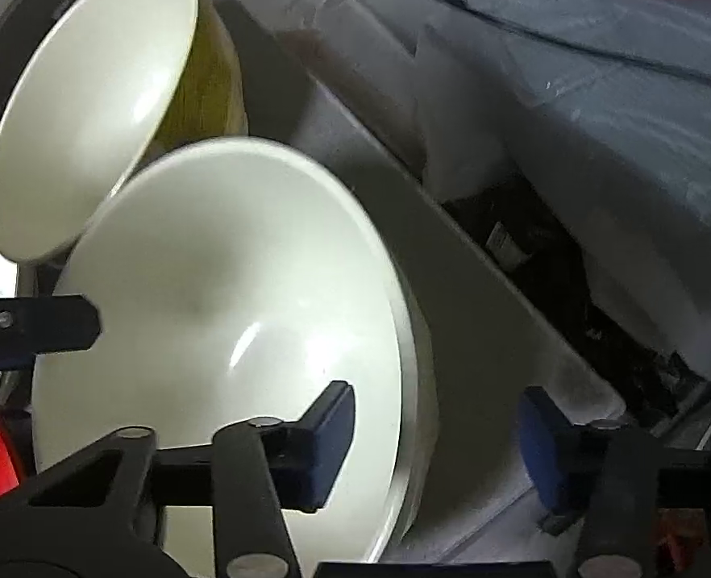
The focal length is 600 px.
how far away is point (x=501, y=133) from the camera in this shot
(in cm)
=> Roughly 56.2 centimetres from the viewpoint.
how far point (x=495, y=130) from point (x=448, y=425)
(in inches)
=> It's about 17.6 inches.
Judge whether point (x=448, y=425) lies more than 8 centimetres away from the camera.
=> yes
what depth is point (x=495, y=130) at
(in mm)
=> Point (x=495, y=130) sits about 571 millimetres away.
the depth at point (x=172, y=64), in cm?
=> Maybe 27.4 centimetres.
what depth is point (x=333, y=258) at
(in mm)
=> It's roughly 177 millimetres from the lens.
